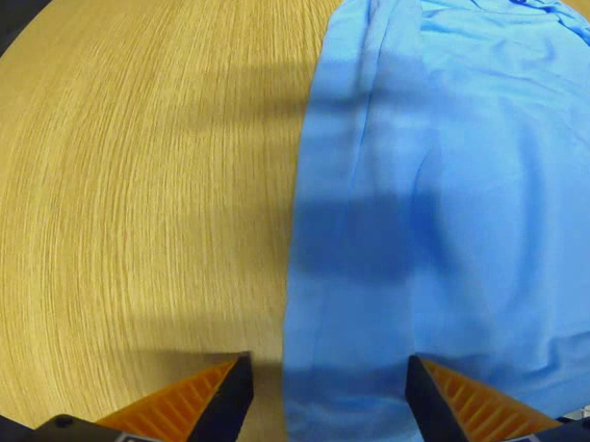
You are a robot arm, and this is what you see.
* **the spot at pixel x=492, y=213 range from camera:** 0.15 m.
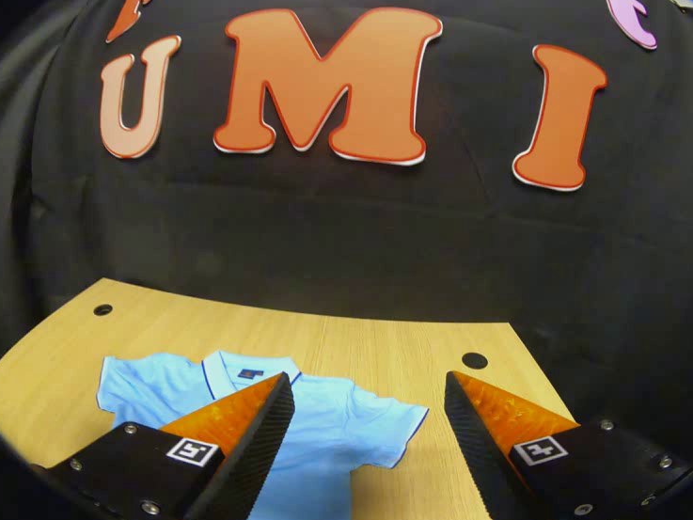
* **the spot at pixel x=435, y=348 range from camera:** 0.53 m.
